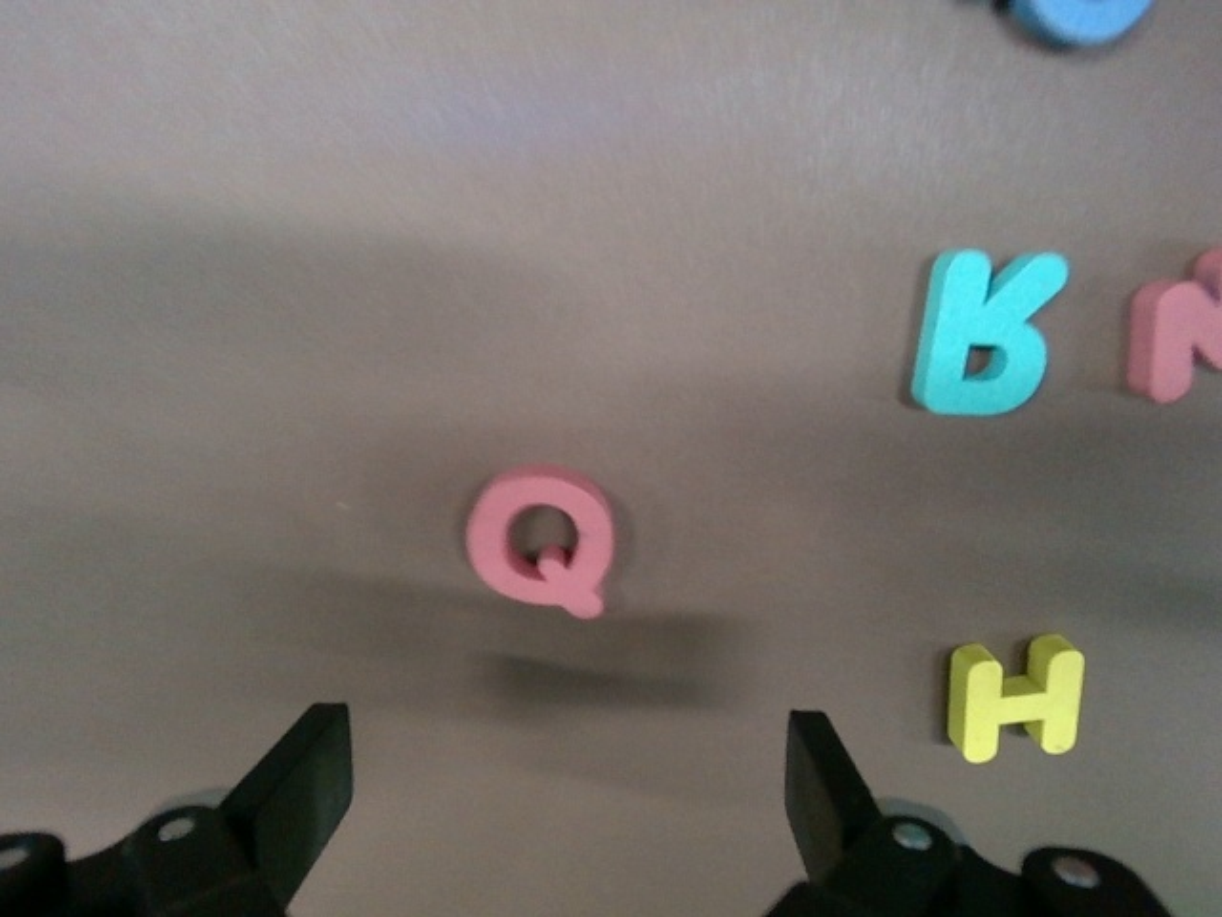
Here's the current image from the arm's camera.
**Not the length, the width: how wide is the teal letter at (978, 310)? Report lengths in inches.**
About 1.0 in

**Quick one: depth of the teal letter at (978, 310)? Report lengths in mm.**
About 152 mm

